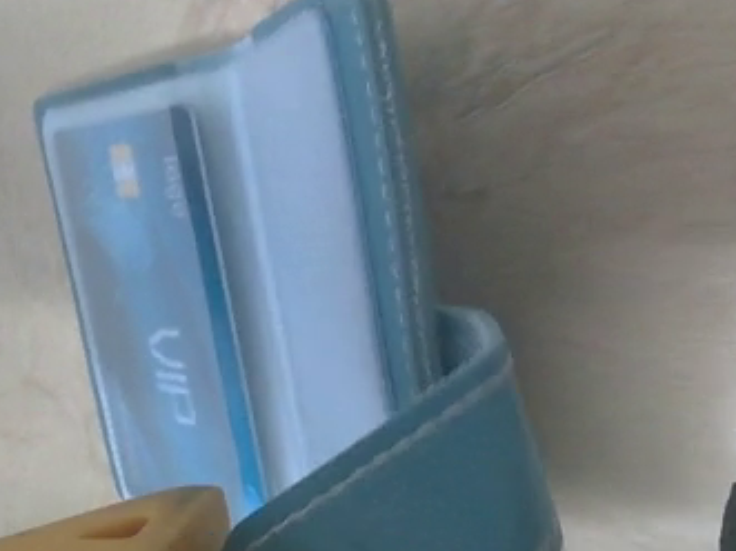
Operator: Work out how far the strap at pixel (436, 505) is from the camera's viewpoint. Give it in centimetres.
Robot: 9.5cm
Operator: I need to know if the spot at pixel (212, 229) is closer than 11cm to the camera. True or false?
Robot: false
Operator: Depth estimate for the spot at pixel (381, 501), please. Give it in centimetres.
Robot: 9.3cm
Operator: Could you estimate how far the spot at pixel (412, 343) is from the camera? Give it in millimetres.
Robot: 116mm
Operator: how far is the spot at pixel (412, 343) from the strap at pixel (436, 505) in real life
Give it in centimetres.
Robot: 2.6cm
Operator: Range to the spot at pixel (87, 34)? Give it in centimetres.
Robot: 20.6cm
